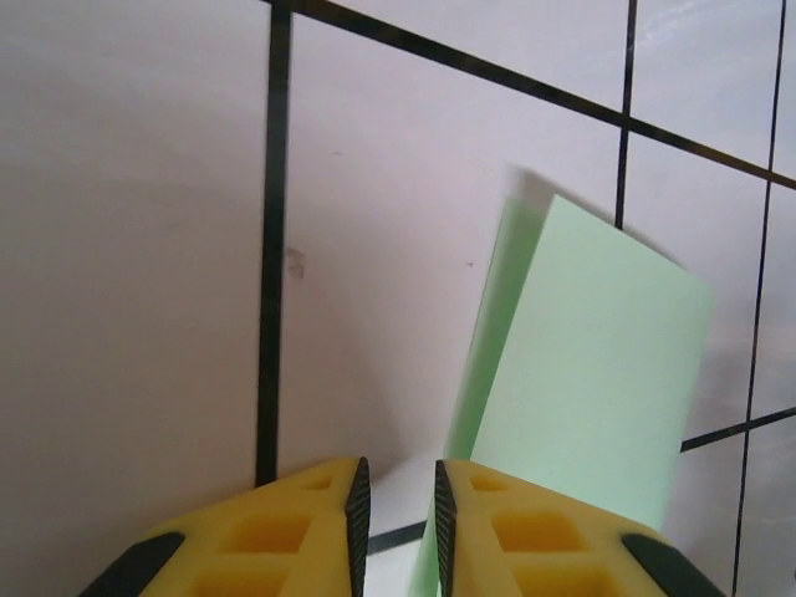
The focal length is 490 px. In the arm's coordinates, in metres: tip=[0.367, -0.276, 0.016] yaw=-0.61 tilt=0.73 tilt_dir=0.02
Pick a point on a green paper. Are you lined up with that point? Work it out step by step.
Green paper: at (590, 335)
Where the gripper would land, going straight down: (384, 469)
Gap right in the image ≈ 0.066 m
Gap up in the image ≈ 0.023 m
Image right, in the arm's axes = (cos(yaw), sin(yaw)) = (cos(-0.61), sin(-0.61)) = (0.820, -0.573)
Image up, in the arm's axes = (-sin(yaw), cos(yaw)) = (0.573, 0.820)
Move = gap right · image right + gap up · image up = 0.066 · (0.820, -0.573) + 0.023 · (0.573, 0.820) = (0.067, -0.019) m
Target = tip + move = (0.367, -0.276) + (0.067, -0.019) = (0.434, -0.295) m
Distance to move = √(0.067² + (-0.019)²) = 0.070 m
Lined up (within 0.02 m)? 0.070 ≥ 0.02, so no
